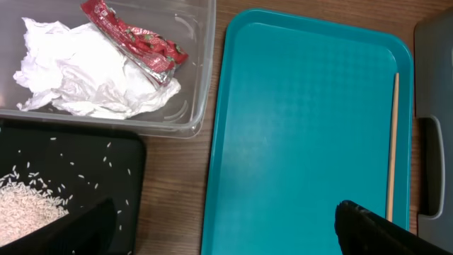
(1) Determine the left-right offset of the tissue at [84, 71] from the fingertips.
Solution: 176mm left
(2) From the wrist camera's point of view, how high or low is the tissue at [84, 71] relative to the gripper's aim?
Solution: 11mm up
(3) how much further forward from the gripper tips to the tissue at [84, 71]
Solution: 213mm
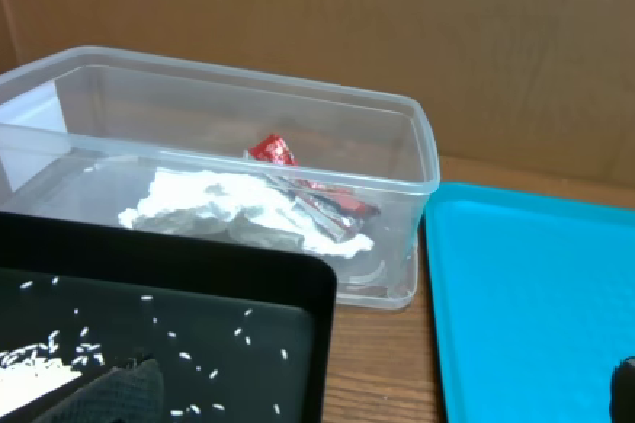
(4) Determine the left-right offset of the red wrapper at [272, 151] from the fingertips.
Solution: 105mm left
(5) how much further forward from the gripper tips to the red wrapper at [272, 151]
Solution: 333mm
